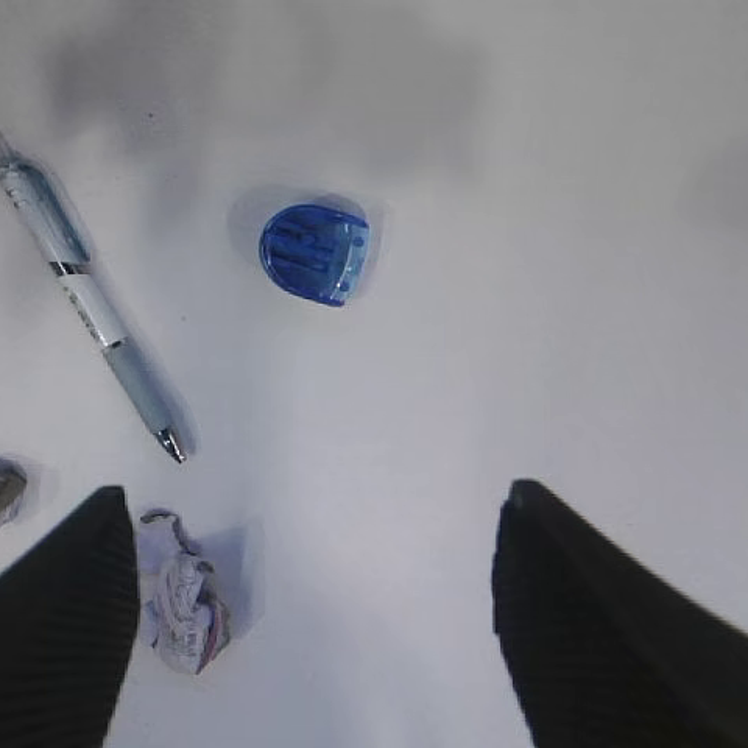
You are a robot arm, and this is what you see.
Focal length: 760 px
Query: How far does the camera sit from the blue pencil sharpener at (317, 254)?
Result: 0.297m
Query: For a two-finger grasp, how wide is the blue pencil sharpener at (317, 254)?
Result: 0.042m
